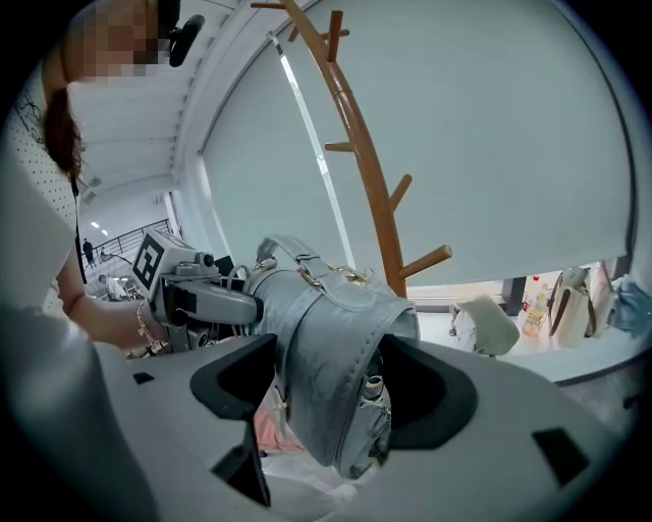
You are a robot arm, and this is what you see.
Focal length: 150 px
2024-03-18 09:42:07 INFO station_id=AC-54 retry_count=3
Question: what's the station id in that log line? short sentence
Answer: The station ID is AC-54.

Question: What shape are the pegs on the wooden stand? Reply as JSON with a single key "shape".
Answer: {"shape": "cylindrical"}

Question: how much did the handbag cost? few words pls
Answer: Can't tell from the photo.

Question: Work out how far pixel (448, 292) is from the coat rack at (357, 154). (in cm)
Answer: 99.7

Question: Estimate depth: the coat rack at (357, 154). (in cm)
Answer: 20.0

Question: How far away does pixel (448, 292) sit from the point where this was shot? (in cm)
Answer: 80.0

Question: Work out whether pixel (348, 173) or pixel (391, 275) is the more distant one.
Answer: pixel (348, 173)

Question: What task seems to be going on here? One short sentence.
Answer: A gripper seems to be handling a handbag next to a wooden stand, perhaps to hang it up.

